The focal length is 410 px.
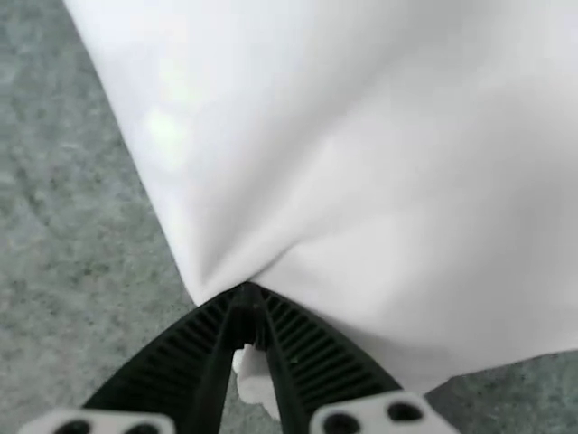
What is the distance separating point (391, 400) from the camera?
0.077 m

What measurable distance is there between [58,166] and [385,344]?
10.9 centimetres

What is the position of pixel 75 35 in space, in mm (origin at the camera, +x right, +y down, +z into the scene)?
(-55, -48, 111)

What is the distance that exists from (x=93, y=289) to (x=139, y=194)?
1.33 inches

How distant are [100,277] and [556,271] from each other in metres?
0.141

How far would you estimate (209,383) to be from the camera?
0.285 feet

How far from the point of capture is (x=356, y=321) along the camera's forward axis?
12.1cm

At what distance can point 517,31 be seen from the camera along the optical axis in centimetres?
11.3

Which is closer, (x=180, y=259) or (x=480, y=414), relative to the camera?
(x=180, y=259)

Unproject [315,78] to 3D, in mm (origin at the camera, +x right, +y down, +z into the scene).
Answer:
(10, -35, 106)

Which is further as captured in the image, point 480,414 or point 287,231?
point 480,414

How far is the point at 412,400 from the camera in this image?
0.253 feet

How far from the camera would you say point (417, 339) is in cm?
12.4

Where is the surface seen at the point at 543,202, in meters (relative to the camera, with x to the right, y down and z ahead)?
(0.079, -0.003, 0.123)

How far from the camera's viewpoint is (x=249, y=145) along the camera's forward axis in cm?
10.9

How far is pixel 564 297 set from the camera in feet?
0.428

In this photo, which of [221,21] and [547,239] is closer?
[221,21]

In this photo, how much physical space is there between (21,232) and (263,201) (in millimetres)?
74

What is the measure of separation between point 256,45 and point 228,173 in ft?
0.110

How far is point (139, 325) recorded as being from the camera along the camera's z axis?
13.1 cm

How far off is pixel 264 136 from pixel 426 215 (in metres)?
0.051
